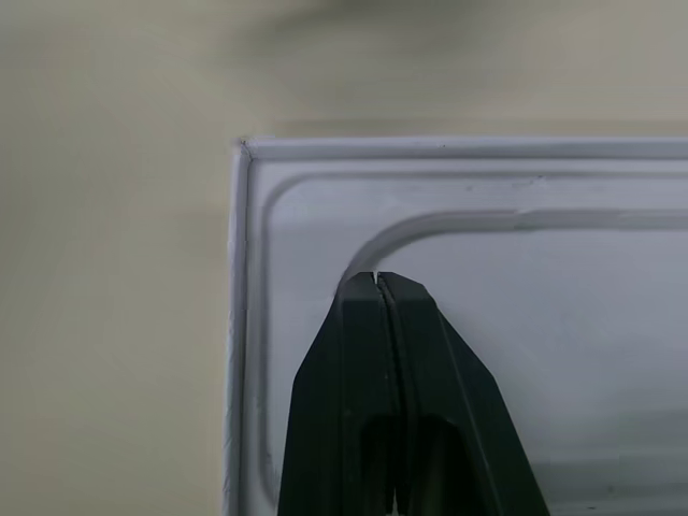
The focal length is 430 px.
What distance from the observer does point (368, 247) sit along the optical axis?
0.11 meters

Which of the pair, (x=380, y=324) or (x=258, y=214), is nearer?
(x=380, y=324)

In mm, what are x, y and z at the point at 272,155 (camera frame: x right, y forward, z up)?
(-17, 109, 26)

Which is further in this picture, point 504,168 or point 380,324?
point 504,168

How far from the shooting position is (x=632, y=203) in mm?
111

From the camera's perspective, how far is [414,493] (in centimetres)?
6.2

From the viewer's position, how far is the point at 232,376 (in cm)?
9.1

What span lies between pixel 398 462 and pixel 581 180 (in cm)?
9.0

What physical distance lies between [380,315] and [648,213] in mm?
87

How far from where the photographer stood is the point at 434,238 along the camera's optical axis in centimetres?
11.0

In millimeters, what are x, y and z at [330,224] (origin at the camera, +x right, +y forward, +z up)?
(-2, 107, 9)

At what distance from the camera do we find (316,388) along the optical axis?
2.52 inches

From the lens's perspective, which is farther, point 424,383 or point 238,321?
point 238,321

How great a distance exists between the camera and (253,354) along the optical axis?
93 millimetres

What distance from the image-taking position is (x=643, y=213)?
0.364ft

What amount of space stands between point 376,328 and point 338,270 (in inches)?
1.43

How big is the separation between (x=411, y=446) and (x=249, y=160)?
0.08m

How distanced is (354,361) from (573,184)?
0.08 meters

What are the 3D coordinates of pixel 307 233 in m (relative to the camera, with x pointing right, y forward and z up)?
(-0.008, 0.106, 0.006)

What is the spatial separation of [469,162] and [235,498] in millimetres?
95

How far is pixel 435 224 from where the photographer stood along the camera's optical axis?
0.360ft
